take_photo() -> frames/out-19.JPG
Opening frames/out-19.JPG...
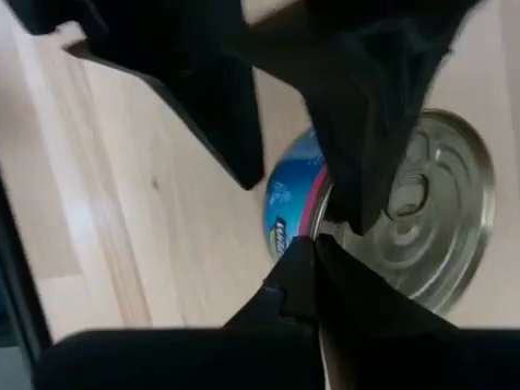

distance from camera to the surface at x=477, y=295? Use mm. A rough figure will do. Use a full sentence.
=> The surface at x=477, y=295 is at a depth of 191 mm.
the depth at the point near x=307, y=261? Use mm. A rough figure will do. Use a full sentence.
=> The camera's distance to the point near x=307, y=261 comes out to 86 mm.
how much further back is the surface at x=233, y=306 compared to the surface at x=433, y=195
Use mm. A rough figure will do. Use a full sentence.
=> From the camera, the surface at x=233, y=306 is more distant than the surface at x=433, y=195 by 104 mm.
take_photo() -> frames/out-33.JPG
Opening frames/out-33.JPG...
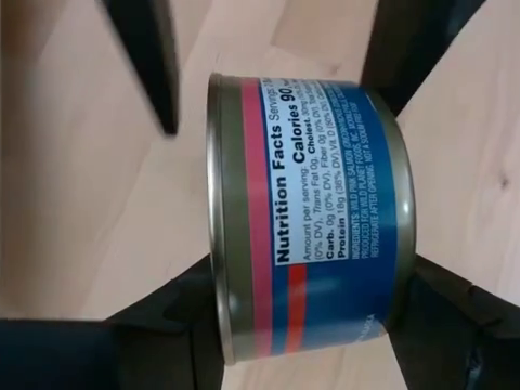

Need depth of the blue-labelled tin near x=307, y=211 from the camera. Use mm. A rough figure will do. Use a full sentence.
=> The distance between the lens and the blue-labelled tin near x=307, y=211 is 74 mm.
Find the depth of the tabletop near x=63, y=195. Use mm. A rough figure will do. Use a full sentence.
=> From the viewpoint of this photo, the tabletop near x=63, y=195 is 203 mm away.
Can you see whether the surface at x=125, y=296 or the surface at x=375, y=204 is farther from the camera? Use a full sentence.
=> Checking the surface at x=125, y=296 against the surface at x=375, y=204, the farther from the camera turns out to be the surface at x=125, y=296.
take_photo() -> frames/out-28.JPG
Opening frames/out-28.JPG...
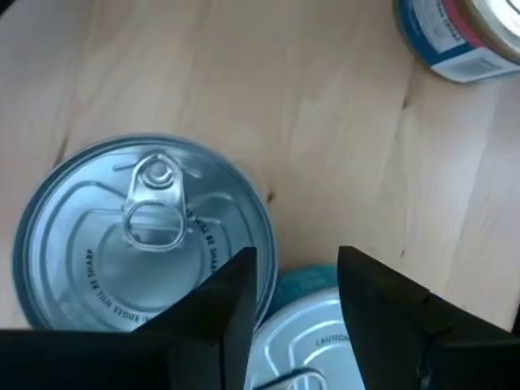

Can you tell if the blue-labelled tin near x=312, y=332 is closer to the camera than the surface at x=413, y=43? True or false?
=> true
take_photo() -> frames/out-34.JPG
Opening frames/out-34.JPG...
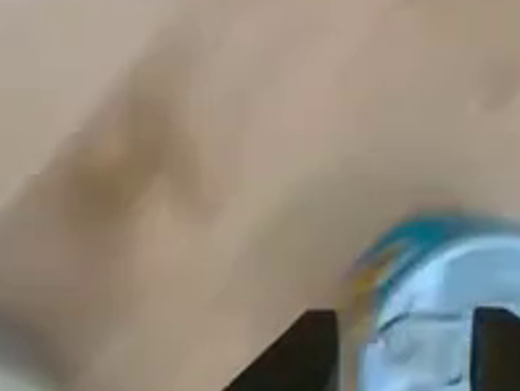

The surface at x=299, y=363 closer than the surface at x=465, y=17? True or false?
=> true
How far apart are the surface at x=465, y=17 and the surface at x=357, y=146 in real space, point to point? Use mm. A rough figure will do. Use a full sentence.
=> The surface at x=465, y=17 and the surface at x=357, y=146 sit about 53 mm from each other.
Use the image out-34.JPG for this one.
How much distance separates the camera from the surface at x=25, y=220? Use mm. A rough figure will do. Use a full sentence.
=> Along the camera's viewing axis, the surface at x=25, y=220 is 238 mm out.
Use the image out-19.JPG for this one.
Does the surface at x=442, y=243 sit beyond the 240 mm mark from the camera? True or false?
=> false
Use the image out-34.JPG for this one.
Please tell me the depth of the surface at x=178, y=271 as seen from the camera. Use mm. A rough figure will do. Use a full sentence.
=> The distance between the lens and the surface at x=178, y=271 is 251 mm.
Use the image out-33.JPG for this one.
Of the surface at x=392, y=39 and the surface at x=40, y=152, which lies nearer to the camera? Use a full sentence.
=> Comparing the surface at x=392, y=39 and the surface at x=40, y=152, the smaller distance from the camera belongs to the surface at x=392, y=39.
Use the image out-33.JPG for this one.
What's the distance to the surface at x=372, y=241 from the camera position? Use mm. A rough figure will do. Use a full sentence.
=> Along the camera's viewing axis, the surface at x=372, y=241 is 75 mm out.
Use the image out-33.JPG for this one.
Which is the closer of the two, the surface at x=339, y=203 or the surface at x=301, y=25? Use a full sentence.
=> Comparing how far the surface at x=339, y=203 and the surface at x=301, y=25 are from the camera, the nearer is the surface at x=339, y=203.
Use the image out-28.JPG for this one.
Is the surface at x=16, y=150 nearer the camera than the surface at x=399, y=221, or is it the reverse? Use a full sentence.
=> Between the surface at x=16, y=150 and the surface at x=399, y=221, the one that comes first in depth is the surface at x=16, y=150.
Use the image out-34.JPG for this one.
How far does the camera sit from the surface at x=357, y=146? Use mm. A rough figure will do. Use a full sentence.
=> From where the picture was taken, the surface at x=357, y=146 is about 259 mm away.
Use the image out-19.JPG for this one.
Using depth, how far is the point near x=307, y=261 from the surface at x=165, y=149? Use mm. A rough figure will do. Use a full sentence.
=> Going straight from the point near x=307, y=261 to the surface at x=165, y=149 covers 162 mm.
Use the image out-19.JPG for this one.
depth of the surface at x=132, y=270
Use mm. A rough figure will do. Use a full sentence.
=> Along the camera's viewing axis, the surface at x=132, y=270 is 246 mm out.
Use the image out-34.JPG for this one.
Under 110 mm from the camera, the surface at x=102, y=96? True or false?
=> false
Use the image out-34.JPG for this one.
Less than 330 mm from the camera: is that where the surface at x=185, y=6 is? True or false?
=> true
